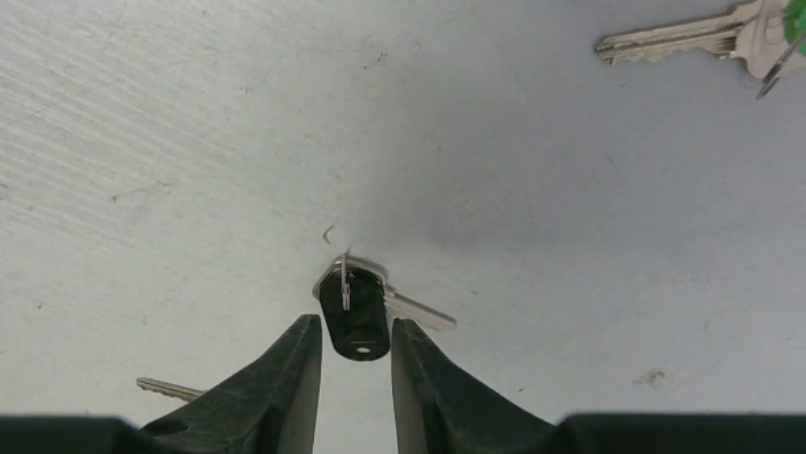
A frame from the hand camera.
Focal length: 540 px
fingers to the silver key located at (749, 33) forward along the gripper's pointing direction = 3.5 cm
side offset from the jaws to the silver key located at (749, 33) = Right: 9.0 cm
